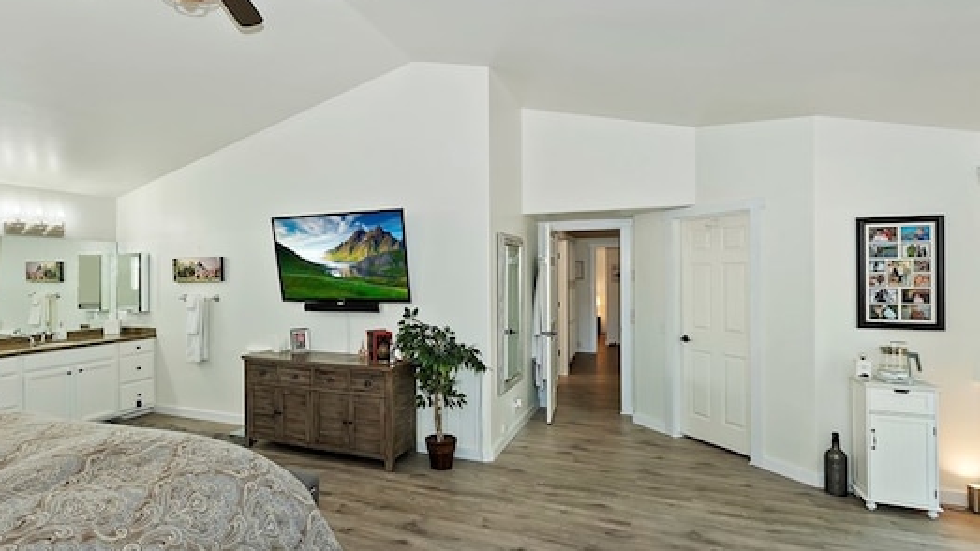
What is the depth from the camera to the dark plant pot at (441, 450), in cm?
409.0
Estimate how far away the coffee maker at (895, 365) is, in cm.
352.7
